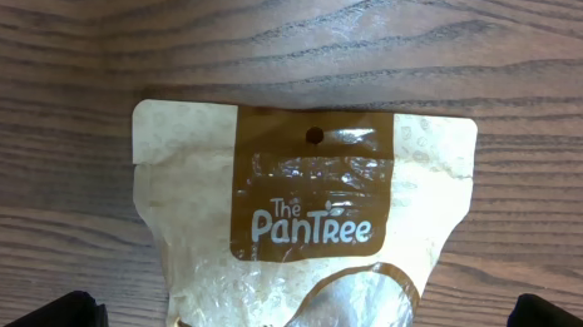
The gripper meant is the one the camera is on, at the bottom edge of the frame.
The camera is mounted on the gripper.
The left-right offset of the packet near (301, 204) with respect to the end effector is 0.4 cm to the right.
